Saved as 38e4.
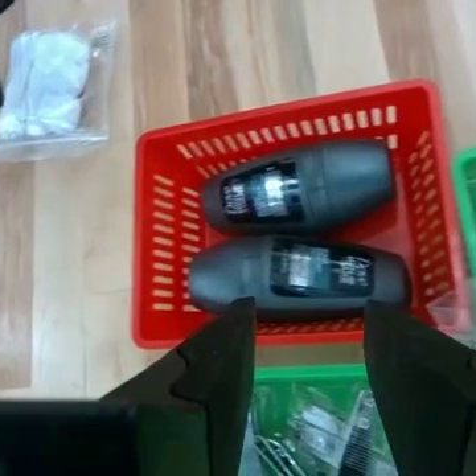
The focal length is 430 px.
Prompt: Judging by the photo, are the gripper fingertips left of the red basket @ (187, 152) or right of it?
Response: Right

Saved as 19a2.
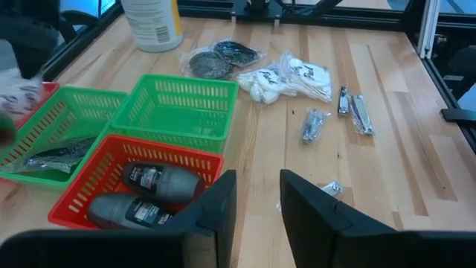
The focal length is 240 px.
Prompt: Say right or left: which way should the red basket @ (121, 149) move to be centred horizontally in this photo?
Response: Right

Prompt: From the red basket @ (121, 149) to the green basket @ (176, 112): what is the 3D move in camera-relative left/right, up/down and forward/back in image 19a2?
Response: Right: 4 centimeters, then up: 6 centimeters, then forward: 9 centimeters

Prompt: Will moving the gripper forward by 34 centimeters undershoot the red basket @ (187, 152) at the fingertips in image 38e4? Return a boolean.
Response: False

